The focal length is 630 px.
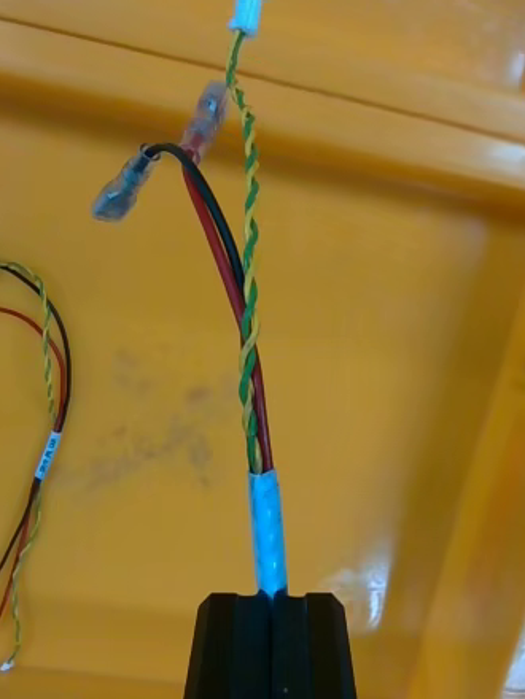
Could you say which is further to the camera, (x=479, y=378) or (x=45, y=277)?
(x=479, y=378)

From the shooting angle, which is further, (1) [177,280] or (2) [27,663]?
(2) [27,663]

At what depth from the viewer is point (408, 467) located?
305 millimetres

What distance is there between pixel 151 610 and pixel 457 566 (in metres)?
0.151

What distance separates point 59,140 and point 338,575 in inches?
9.48

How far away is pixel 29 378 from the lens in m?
0.276

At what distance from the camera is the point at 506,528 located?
27.6 cm

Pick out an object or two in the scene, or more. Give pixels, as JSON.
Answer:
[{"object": "twisted red-and-yellow cable", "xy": [245, 324]}]

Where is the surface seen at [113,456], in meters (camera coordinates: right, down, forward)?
(-0.067, 0.048, 0.290)

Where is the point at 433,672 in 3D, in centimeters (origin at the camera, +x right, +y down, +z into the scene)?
(8.5, 16.1, 32.0)

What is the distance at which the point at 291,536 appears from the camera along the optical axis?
0.310 meters

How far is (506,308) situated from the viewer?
0.286 metres

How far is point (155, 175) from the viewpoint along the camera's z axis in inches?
10.06

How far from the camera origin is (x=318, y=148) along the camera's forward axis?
0.685 ft

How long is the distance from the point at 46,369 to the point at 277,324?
0.101 meters

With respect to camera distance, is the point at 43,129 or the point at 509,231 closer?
the point at 43,129

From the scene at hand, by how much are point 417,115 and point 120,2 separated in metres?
0.099

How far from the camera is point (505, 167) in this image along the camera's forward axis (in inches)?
8.01
